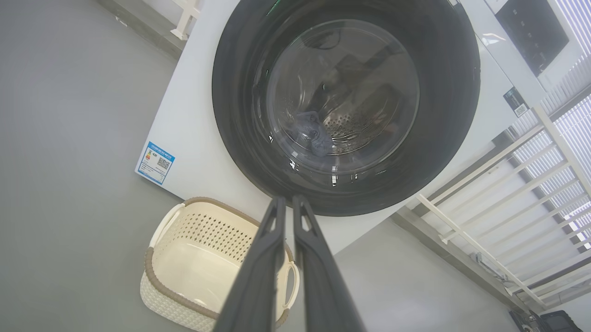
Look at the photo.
What's the depth of the spot at pixel 502,77 in this frame? 0.4 m
Find the distance between the spot at pixel 516,222 and the camera. 1.7 m
How far off is the spot at pixel 339,117 from whoever took this picture? 0.5 m
